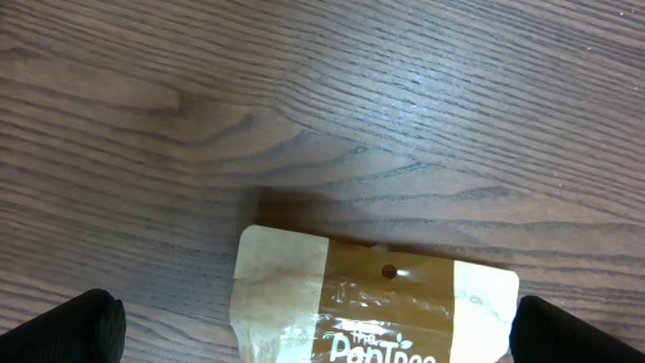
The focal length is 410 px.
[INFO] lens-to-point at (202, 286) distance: 23.0cm
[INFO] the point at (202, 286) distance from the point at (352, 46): 15.4cm
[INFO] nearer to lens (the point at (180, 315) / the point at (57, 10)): the point at (57, 10)
